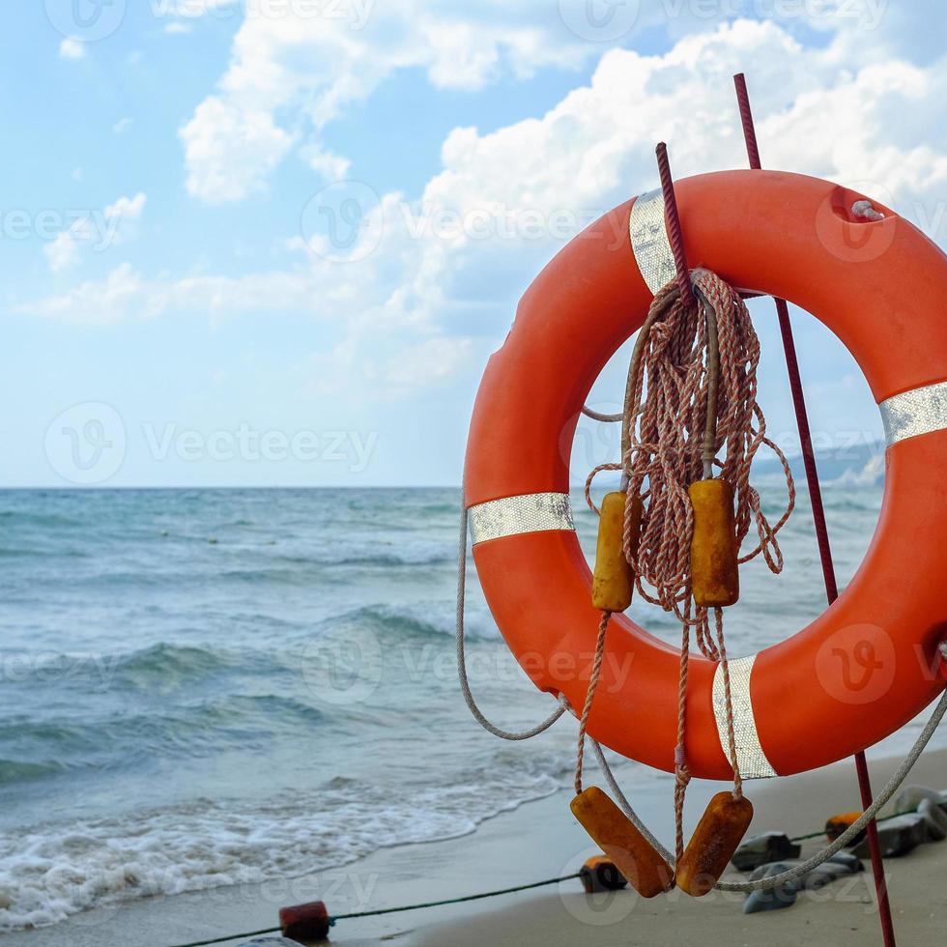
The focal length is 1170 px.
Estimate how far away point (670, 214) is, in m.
2.077
